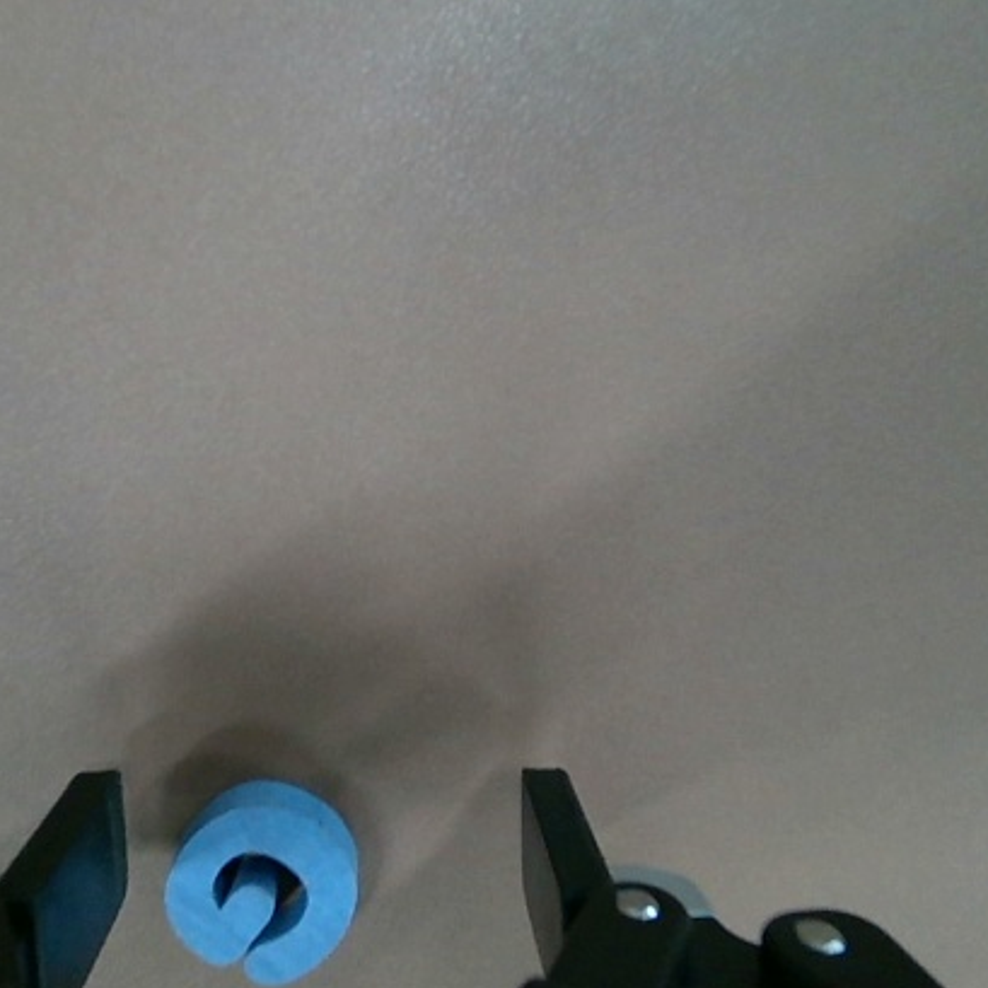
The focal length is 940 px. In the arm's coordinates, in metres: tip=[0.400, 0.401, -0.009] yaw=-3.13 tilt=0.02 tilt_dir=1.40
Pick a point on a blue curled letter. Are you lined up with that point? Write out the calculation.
Blue curled letter: pixel (262, 882)
Where the gripper would land: (320, 805)
Error right in the picture ≈ -0.009 m
Error up in the picture ≈ -0.009 m
Picture right, in the arm's axes = (cos(yaw), sin(yaw)) = (cos(-3.13), sin(-3.13)) = (-1.000, -0.012)
Picture up, in the arm's axes = (-sin(yaw), cos(yaw)) = (0.012, -1.000)
Move = error right × picture right + error up × picture up = -0.009 × (-1.000, -0.012) + (-0.009) × (0.012, -1.000) = (0.009, 0.009) m
Target = tip + move = (0.400, 0.401) + (0.009, 0.009) = (0.409, 0.410) m
Distance to move = √(0.009² + 0.009²) = 0.013 m
Lined up (within 0.02 m)? 0.013 < 0.02, so yes
